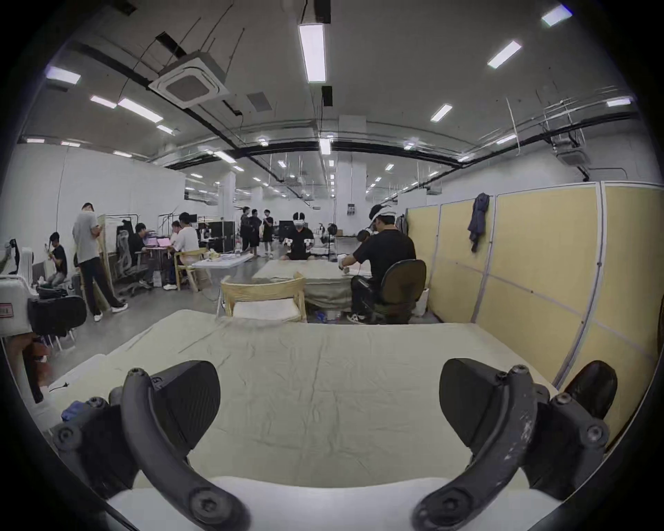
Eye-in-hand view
Which sits in front relative to the camera, the spot at pixel <487, 204> or the spot at pixel <250, 244>? Return JSON.
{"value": "spot at pixel <487, 204>"}

Estimate the distance between the camera and the spot at pixel <259, 225>. (in centimeters) Round it. Return JSON.
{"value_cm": 594}

Out of the spot at pixel <171, 179> and the spot at pixel <454, 270>, which one is the farther away? Return JSON.
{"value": "spot at pixel <171, 179>"}

From the camera, how far is the spot at pixel <235, 106> (centimeters)? Round it. Return JSON.
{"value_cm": 458}

